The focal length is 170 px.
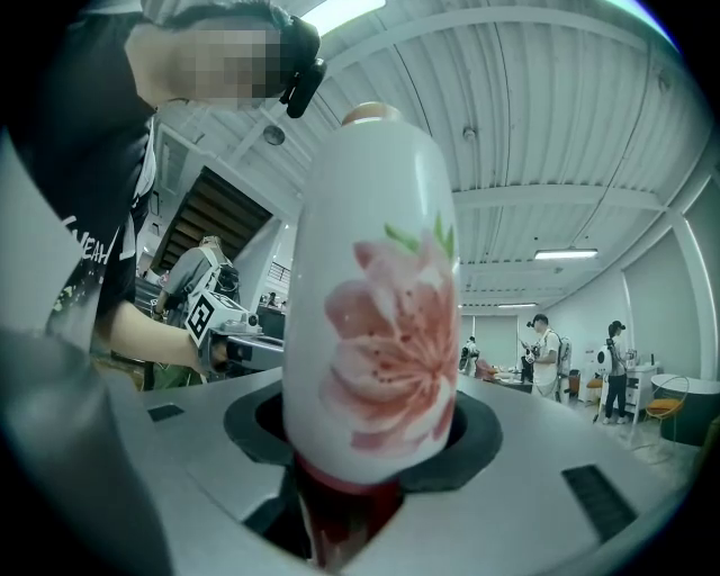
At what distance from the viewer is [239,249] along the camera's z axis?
2897 millimetres

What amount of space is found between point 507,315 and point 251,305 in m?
7.44

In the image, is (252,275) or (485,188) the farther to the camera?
(252,275)

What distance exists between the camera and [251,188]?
1906 mm

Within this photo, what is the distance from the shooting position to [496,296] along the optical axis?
4319 mm

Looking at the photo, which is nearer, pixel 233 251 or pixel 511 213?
pixel 511 213

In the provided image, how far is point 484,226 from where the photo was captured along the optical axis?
221.1 cm

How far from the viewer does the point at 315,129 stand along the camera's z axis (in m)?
1.34

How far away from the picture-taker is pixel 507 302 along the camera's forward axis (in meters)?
4.28

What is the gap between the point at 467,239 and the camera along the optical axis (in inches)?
102.08

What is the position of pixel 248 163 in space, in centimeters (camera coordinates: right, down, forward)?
(-151.3, -162.7, 174.1)

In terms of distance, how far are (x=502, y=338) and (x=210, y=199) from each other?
8556mm

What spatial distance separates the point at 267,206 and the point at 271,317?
5.643 ft

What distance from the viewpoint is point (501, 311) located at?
4.83 metres

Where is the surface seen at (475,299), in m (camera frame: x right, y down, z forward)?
(3.531, 0.459, 4.676)

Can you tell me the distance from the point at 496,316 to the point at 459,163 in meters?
5.88

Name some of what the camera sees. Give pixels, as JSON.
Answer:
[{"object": "bottle", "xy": [370, 303]}]

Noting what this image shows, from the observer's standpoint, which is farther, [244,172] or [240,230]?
[240,230]
